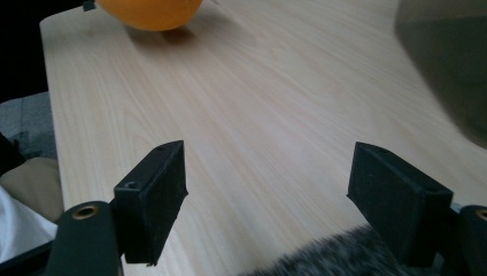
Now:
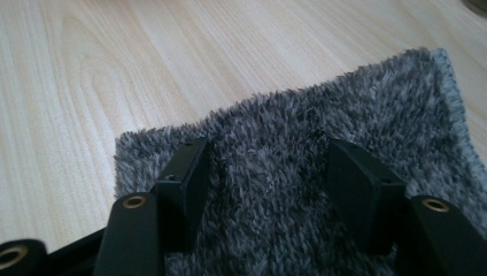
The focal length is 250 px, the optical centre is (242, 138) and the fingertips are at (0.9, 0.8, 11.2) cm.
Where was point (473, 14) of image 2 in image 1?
[476, 146]
